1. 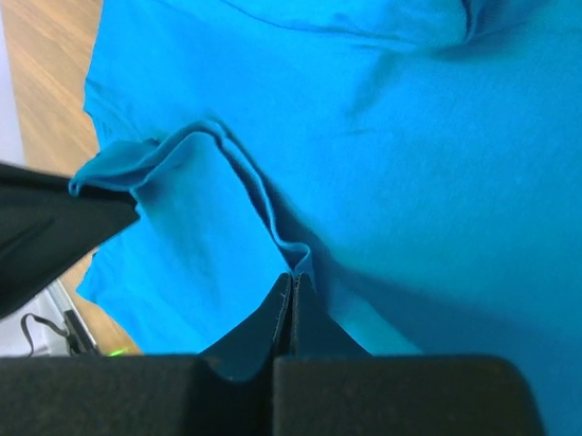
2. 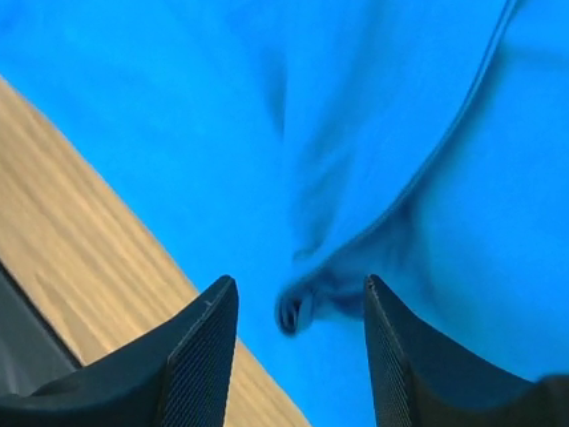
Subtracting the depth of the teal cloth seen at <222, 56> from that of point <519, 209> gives -0.037 m.
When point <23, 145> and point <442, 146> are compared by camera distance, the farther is point <23, 145>.
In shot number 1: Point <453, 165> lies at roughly 0.109 m from the camera.
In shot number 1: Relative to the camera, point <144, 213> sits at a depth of 0.260 m.
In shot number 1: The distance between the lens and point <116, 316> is 0.355 m.
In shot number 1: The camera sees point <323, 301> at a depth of 0.161 m.
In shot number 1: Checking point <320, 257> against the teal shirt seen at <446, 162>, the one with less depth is the teal shirt seen at <446, 162>.
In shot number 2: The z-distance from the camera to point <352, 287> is 0.191 m.
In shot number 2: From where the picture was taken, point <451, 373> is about 0.078 m away.
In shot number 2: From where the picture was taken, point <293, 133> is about 0.179 m away.
